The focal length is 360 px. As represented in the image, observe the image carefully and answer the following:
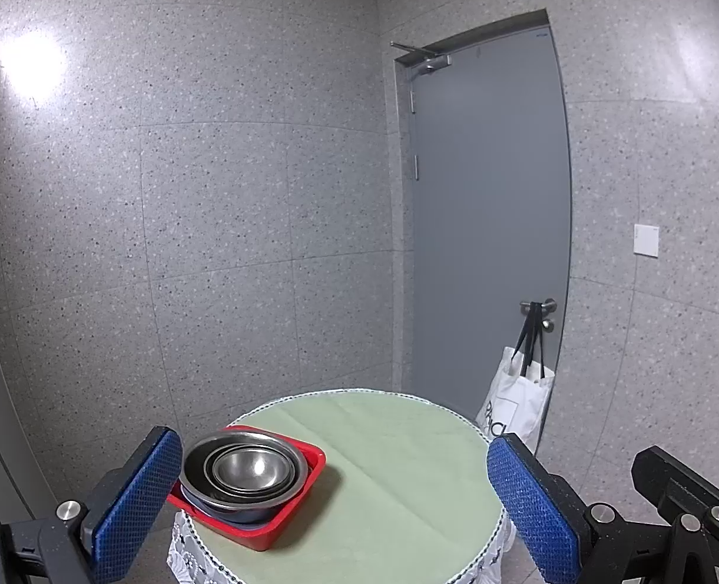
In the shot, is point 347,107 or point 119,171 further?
point 347,107

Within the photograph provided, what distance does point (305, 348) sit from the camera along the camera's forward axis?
1780mm

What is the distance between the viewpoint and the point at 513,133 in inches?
50.00

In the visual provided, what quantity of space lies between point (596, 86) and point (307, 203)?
4.377 ft

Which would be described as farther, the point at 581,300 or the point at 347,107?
the point at 347,107

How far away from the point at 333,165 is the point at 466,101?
698 mm

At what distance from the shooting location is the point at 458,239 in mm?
1531

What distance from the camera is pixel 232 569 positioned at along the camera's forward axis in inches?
16.39

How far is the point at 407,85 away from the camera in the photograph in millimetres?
1702

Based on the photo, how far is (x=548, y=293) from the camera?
3.941 feet

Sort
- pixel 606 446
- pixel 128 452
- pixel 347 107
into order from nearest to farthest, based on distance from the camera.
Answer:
pixel 606 446 < pixel 128 452 < pixel 347 107

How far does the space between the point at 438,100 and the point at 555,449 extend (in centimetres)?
156.8

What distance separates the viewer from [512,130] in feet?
4.17

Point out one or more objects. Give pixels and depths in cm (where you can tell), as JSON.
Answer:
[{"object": "red bin", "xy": [273, 530]}, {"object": "table", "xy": [391, 506], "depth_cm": 62.0}, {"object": "nested steel bowls", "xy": [244, 474], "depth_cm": 58.6}]

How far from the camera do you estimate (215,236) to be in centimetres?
138.3

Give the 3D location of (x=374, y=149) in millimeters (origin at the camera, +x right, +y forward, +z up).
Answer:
(90, 1840, 757)

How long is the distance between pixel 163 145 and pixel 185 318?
70.2 cm

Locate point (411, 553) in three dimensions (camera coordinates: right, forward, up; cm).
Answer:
(9.9, 50.7, -44.4)
